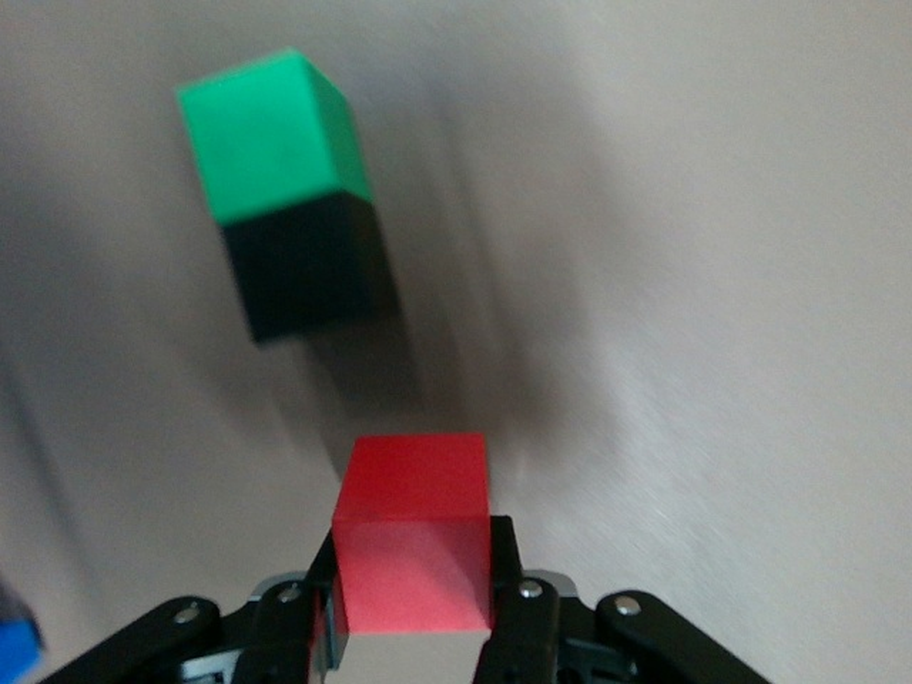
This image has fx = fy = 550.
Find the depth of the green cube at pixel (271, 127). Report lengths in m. Roughly 0.129 meters.
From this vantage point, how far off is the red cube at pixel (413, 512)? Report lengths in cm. Roughly 12.8 centimeters.
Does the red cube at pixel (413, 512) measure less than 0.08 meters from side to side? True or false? True.
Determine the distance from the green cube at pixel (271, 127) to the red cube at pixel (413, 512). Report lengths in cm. Roughly 9.6 centimeters.
